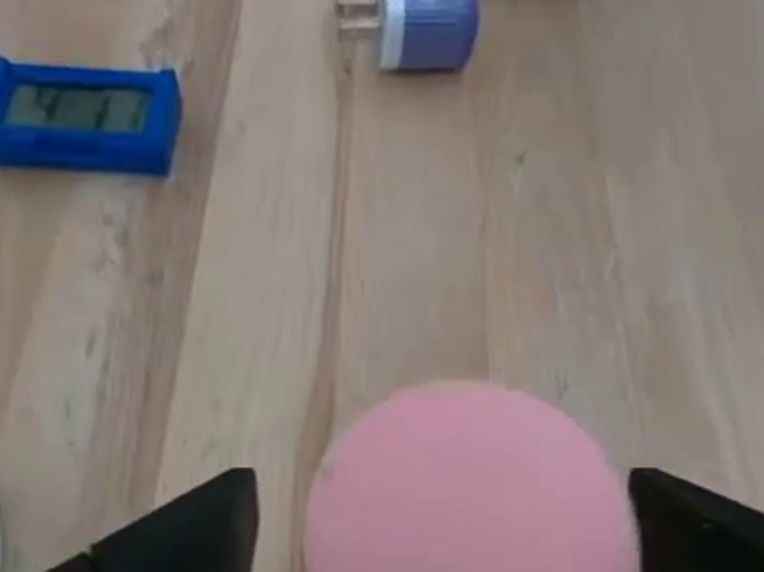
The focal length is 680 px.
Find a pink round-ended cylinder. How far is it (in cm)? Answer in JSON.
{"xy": [470, 541], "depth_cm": 8.7}
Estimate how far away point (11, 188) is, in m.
0.227
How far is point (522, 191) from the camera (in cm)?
24.1
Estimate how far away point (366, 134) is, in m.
0.248
